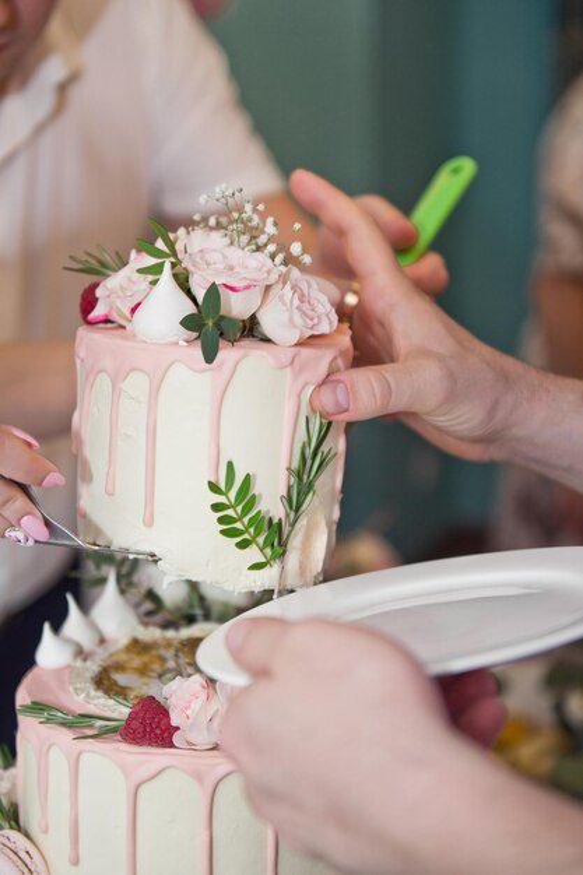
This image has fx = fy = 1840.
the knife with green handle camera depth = 100.3 cm
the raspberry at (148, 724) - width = 2.1 cm
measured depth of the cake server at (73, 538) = 81.3 cm
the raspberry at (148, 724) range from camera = 79.5 cm
